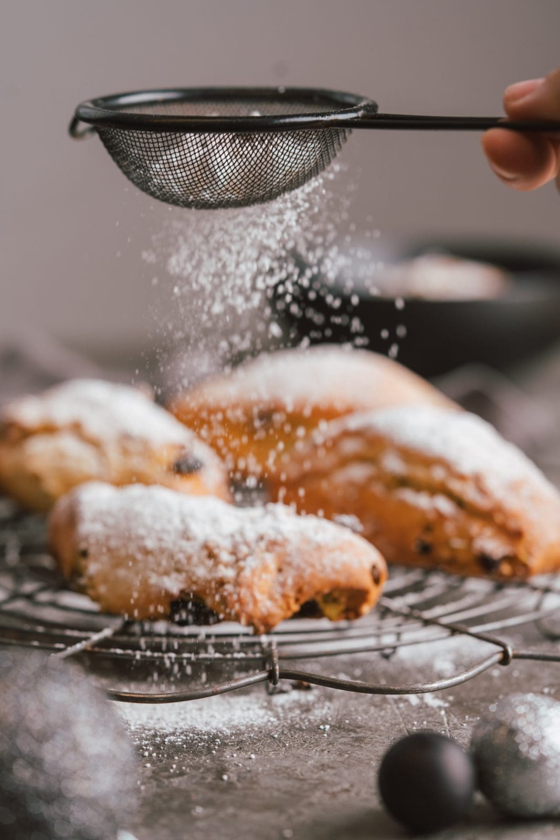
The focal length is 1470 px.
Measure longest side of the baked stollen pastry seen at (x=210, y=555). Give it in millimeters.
Roughly 98 mm.
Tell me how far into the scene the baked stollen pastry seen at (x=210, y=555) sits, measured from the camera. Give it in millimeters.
Roughly 421 mm.
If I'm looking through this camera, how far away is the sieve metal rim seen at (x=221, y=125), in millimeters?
Roughly 373 mm.
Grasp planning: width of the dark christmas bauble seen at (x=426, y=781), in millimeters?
Roughly 22 mm.
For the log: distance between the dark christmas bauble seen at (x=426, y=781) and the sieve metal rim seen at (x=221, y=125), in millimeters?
Roughly 168 mm.
